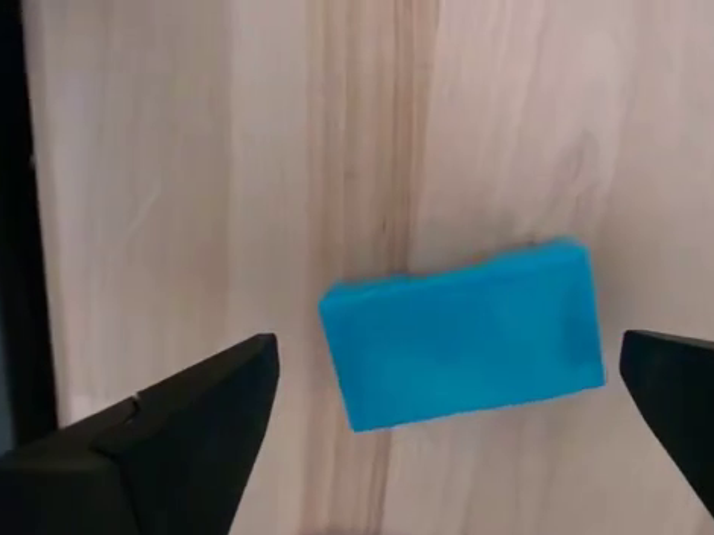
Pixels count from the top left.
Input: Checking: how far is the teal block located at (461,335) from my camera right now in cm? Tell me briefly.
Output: About 11.2 centimetres.
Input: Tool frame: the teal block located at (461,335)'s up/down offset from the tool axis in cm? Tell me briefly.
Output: Just 0.4 centimetres up.
